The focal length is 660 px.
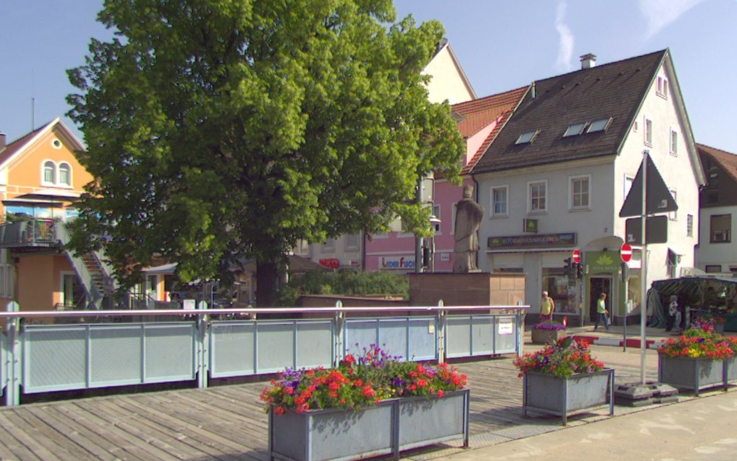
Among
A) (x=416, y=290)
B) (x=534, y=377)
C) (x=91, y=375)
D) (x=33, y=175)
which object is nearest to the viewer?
(x=534, y=377)

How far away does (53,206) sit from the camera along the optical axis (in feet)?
124

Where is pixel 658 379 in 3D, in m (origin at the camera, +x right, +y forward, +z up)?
(4.21, 9.58, -2.08)

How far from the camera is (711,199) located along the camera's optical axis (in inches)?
1625

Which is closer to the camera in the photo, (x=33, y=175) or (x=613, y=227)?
(x=613, y=227)

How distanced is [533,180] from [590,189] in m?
3.10

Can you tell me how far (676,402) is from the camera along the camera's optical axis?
7.88 metres

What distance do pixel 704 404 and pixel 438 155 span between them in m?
15.0

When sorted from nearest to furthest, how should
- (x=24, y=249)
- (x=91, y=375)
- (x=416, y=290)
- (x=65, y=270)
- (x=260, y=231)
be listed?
(x=91, y=375)
(x=416, y=290)
(x=260, y=231)
(x=65, y=270)
(x=24, y=249)

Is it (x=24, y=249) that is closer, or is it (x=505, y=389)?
(x=505, y=389)

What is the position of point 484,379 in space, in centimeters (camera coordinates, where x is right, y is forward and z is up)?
(168, 951, -208)

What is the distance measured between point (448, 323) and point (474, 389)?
10.1ft

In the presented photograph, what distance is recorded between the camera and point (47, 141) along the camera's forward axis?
142ft

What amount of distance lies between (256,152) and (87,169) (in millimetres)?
4874

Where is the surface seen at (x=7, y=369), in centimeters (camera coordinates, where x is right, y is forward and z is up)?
(-392, 699, -145)

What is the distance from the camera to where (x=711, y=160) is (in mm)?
41496

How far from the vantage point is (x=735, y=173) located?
132 ft

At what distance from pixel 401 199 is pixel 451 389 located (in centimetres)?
1381

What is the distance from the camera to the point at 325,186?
20206mm

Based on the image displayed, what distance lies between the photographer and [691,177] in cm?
3755

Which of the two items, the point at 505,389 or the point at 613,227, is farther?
the point at 613,227

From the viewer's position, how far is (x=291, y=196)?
18244 mm

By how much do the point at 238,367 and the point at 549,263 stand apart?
2578cm
